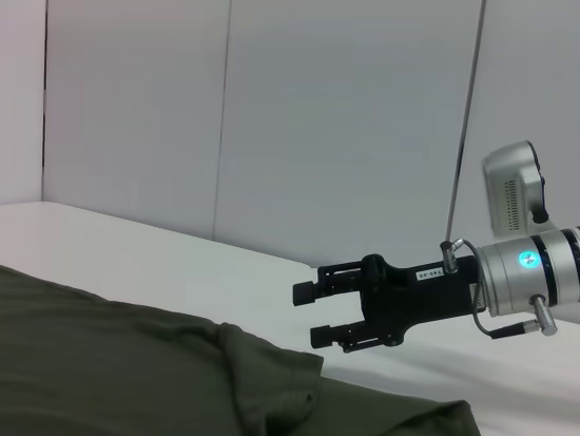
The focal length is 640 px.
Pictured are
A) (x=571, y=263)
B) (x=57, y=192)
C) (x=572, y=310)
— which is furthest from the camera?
(x=57, y=192)

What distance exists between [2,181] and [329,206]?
0.59 meters

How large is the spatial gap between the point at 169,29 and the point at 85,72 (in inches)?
7.44

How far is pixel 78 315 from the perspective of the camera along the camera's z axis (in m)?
0.64

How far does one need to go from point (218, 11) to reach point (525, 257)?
659 millimetres

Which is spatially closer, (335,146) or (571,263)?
(571,263)

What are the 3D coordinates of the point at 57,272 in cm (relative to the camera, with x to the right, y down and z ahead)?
(-28.0, 6.6, 77.3)

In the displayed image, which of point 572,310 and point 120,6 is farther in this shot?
point 120,6

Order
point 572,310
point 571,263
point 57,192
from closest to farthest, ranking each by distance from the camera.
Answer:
1. point 571,263
2. point 572,310
3. point 57,192

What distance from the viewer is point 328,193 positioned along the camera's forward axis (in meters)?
0.93

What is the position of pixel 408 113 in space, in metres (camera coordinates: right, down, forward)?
(0.157, -0.139, 0.861)

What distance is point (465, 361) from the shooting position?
0.63m

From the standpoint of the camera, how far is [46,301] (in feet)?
2.18

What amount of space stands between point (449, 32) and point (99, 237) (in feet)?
1.90

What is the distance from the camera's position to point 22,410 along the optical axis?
1.461ft

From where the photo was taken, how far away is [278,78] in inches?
37.18

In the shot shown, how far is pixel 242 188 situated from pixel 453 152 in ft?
1.08

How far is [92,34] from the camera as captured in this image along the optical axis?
3.600 feet

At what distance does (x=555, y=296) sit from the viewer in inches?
19.26

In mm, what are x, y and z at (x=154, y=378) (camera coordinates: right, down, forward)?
(-109, 129, 515)

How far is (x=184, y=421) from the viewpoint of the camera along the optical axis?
1.484ft

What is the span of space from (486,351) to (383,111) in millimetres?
360

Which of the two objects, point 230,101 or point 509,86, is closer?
point 509,86
